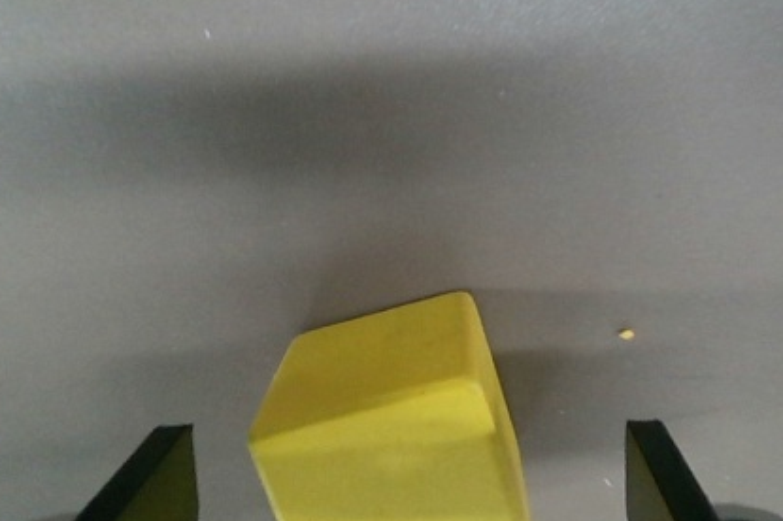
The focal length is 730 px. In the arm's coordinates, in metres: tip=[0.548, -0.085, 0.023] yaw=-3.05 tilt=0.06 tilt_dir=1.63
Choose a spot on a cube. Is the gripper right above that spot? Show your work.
Cube: at (397, 461)
Going straight down, the gripper lands at: (411, 436)
Offset right in the image ≈ -0.002 m
Offset up in the image ≈ 0.005 m (measured in the arm's xy plane; from this camera angle, the point appears below the landing spot)
Image right, in the arm's axes = (cos(yaw), sin(yaw)) = (cos(-3.05), sin(-3.05)) = (-0.996, -0.091)
Image up, in the arm's axes = (-sin(yaw), cos(yaw)) = (0.091, -0.996)
Move = offset right · image right + offset up · image up = -0.002 · (-0.996, -0.091) + 0.005 · (0.091, -0.996) = (0.002, -0.005) m
Goal = tip + move = (0.548, -0.085) + (0.002, -0.005) = (0.550, -0.090) m
Distance to move = √(0.002² + (-0.005)²) = 0.005 m
Lined up (within 0.02 m)? 0.005 < 0.02, so yes
